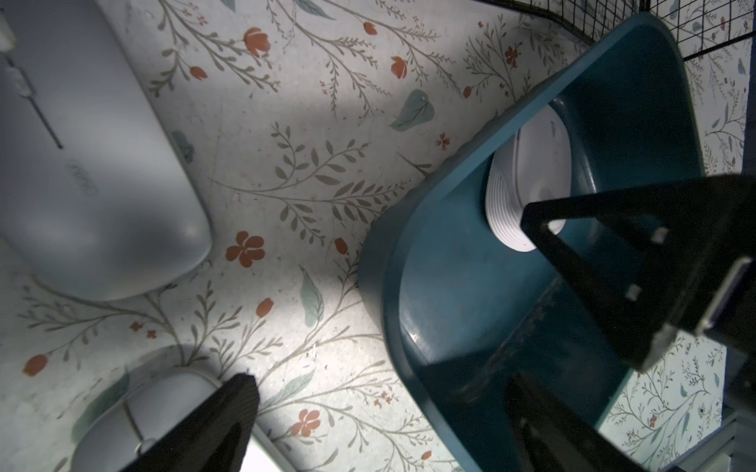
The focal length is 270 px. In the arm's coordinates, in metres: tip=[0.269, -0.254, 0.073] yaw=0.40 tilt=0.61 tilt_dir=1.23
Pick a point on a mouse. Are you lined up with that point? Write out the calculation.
Mouse: pixel (106, 222)
Spot straight below the gripper: (332, 328)
Offset right in the picture: about -0.085 m
Offset up in the picture: about 0.056 m
Picture right, in the arm's axes = (cos(yaw), sin(yaw)) = (cos(0.40), sin(0.40)) = (0.921, 0.389)
Picture up, in the arm's axes = (-sin(yaw), cos(yaw)) = (-0.389, 0.921)
Move = offset right * picture right + offset up * picture up = -0.085 * (0.921, 0.389) + 0.056 * (-0.389, 0.921) = (-0.100, 0.019) m
Goal = tip + move = (0.269, -0.254) + (-0.100, 0.019) = (0.169, -0.235) m
Distance to move = sqrt((-0.100)^2 + 0.019^2) = 0.102 m
Lined up (within 0.02 m)? 0.102 >= 0.02, so no
